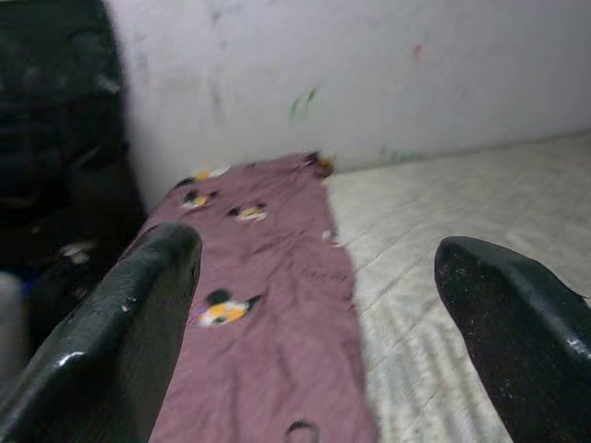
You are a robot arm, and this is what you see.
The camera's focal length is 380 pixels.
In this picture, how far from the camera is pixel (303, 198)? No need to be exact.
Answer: About 118 centimeters
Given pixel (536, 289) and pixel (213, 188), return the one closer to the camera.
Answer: Pixel (536, 289)
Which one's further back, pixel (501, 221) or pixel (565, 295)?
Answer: Pixel (501, 221)
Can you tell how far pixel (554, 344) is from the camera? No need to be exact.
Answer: About 6 centimeters
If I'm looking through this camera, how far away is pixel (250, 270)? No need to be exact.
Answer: About 85 centimeters
